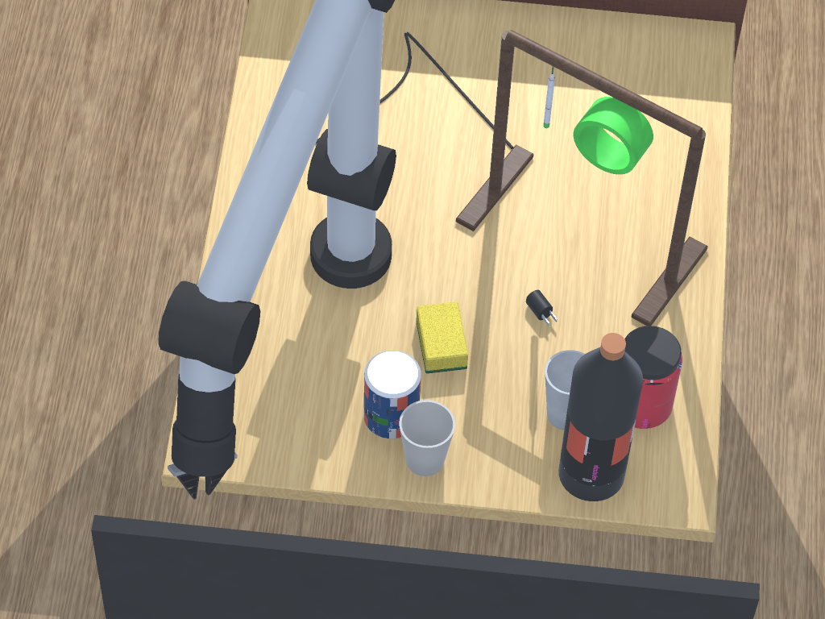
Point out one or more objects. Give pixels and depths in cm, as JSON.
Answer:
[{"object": "plug", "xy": [540, 305], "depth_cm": 339.3}, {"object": "can", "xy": [389, 391], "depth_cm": 321.2}]

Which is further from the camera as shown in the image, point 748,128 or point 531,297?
point 748,128

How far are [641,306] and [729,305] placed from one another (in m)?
0.984

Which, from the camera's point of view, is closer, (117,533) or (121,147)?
(117,533)

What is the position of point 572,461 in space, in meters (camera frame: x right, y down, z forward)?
(0.206, 0.196, 3.197)

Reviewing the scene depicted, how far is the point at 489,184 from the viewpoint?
3520 mm

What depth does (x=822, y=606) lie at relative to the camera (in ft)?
13.254

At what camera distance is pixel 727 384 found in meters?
4.276

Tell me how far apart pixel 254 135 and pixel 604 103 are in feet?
1.965

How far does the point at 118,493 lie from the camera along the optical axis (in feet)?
13.529

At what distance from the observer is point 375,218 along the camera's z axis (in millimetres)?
3377

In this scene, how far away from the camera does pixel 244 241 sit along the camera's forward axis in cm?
290.6

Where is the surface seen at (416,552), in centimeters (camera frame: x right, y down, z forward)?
(0.5, 27.2, 277.9)

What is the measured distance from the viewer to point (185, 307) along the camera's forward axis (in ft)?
9.474

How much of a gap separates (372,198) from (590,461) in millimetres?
449

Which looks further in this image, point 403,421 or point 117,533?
point 403,421

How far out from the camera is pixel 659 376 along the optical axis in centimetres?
321.3

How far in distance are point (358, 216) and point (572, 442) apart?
1.435 ft
